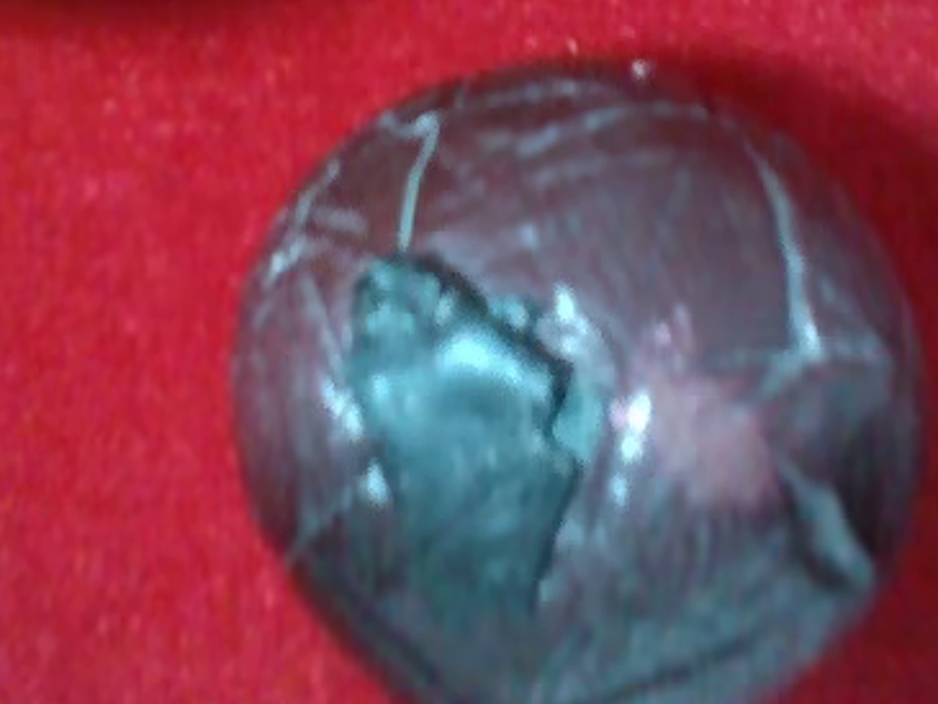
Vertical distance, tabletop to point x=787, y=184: 39 millimetres.
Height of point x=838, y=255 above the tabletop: 42 millimetres.
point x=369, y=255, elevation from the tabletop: 43 millimetres.
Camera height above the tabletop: 158 millimetres.
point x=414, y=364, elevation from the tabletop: 48 millimetres.
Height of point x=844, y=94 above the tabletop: 0 millimetres.
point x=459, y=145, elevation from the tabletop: 39 millimetres.
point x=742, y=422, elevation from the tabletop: 51 millimetres.
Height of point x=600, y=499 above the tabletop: 52 millimetres.
